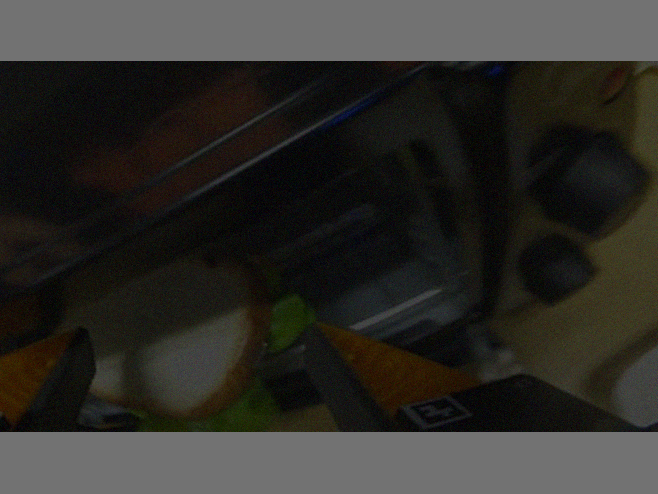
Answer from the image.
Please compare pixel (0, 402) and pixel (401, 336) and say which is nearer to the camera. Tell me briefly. Pixel (0, 402) is nearer.
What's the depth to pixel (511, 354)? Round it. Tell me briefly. Maybe 8 in.
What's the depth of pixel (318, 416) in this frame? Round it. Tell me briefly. Approximately 8 in.
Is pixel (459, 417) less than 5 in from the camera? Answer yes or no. Yes
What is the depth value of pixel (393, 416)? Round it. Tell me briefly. That's 4 in.
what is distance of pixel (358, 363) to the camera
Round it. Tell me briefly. I'd estimate 5 in.
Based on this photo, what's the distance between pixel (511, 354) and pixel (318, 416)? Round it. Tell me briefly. Around 4 in.
